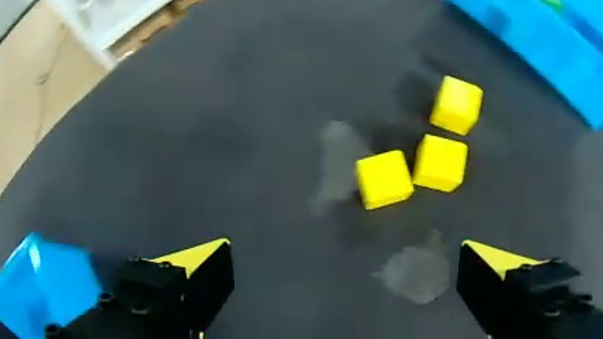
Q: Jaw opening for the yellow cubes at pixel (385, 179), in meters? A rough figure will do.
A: About 0.03 meters.
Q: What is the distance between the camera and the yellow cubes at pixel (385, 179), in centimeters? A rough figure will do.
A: Roughly 21 centimeters.
